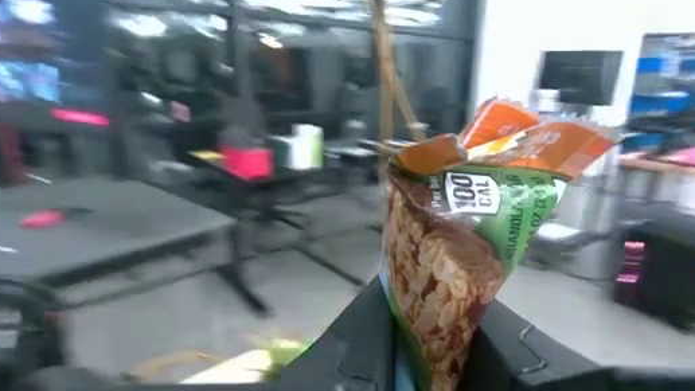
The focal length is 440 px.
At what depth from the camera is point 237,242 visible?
2.659 metres

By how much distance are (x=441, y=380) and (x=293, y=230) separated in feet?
11.932

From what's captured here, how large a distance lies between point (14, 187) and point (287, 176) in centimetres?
128.0

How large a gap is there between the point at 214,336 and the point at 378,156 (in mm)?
1369

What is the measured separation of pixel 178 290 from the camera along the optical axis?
2665 millimetres

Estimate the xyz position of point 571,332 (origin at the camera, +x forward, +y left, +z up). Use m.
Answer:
(2.241, -1.212, -0.739)

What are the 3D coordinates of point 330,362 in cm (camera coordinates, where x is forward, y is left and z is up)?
(6.2, 0.2, -2.4)

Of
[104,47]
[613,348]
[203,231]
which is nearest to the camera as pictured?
[104,47]

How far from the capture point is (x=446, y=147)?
80 mm

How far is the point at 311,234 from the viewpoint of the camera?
11.824ft

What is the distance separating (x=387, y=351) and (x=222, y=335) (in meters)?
2.361

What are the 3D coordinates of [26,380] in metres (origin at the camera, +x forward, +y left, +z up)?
(0.316, 0.229, -0.133)

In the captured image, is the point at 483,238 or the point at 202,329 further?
the point at 202,329

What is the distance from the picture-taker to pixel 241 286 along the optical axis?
8.629 feet

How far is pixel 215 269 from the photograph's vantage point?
2.953 meters

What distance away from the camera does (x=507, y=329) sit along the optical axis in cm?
7.0

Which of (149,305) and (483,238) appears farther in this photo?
(149,305)

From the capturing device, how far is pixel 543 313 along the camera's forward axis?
95.08 inches

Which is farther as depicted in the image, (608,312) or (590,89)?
(590,89)

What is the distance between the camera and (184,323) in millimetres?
2338

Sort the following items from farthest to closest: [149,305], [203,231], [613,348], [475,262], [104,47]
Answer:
[149,305]
[613,348]
[203,231]
[104,47]
[475,262]

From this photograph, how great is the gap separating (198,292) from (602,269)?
269.9cm

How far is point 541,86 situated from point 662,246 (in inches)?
53.25
